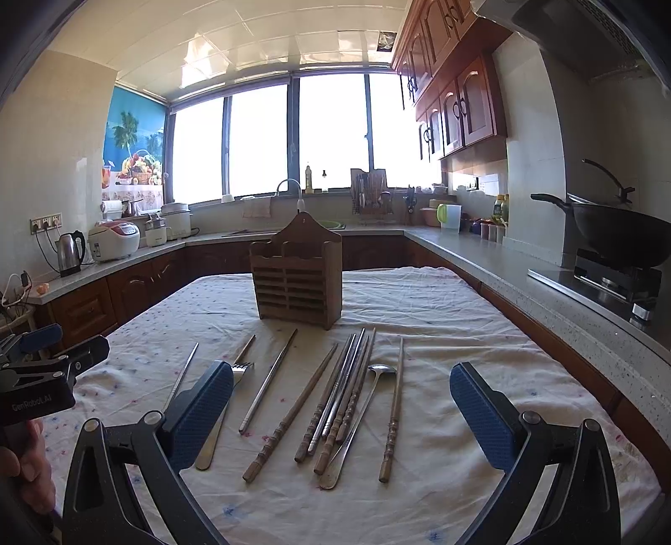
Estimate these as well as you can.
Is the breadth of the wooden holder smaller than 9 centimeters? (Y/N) N.
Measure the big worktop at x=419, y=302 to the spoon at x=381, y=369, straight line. 24.5 centimeters.
